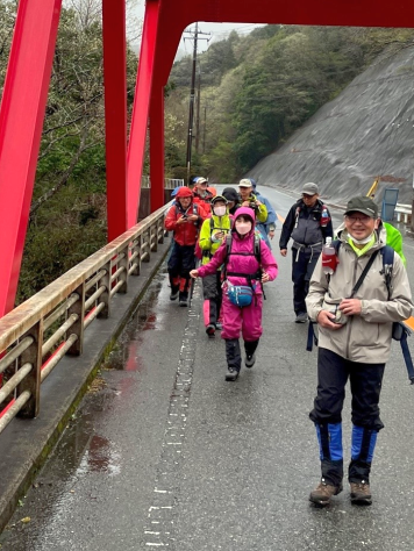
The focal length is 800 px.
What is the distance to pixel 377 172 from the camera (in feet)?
169

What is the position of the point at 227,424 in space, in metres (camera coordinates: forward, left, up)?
(5.71, -0.14, -1.02)

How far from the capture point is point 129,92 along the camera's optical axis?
35.3 meters

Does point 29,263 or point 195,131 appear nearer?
point 29,263

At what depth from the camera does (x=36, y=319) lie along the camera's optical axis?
5.11 m

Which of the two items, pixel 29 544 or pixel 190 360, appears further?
pixel 190 360

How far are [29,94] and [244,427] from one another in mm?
2780

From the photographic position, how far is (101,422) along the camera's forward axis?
18.6 ft

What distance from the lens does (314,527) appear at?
13.5ft

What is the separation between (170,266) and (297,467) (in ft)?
21.5

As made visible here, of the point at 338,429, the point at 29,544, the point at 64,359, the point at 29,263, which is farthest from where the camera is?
the point at 29,263

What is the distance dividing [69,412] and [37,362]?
630 millimetres

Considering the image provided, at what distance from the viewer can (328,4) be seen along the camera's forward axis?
17469mm

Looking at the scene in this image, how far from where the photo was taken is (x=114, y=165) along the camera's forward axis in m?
11.3

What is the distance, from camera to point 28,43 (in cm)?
559

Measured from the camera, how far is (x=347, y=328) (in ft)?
14.5

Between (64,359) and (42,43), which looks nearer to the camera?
(42,43)

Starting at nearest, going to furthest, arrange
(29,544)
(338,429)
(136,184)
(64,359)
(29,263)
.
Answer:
(29,544)
(338,429)
(64,359)
(136,184)
(29,263)

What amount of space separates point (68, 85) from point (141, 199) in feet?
19.2

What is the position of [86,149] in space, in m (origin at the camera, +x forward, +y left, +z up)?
(26.66, 4.10, 4.28)

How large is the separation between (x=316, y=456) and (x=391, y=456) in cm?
47

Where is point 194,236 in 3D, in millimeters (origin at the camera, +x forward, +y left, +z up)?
(10686, 166, 530)

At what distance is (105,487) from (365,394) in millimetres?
1501
